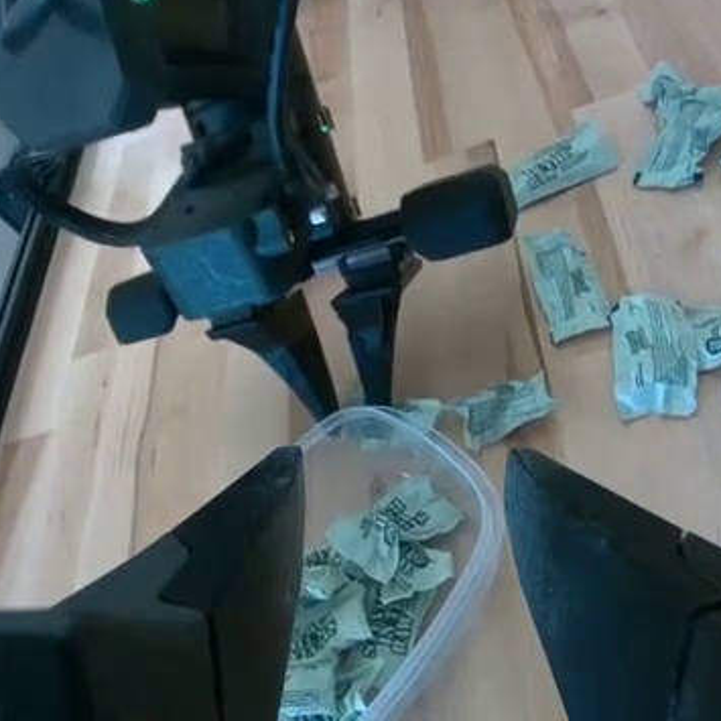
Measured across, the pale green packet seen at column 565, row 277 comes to 3 cm.
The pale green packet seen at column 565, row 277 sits 30 cm from the camera.
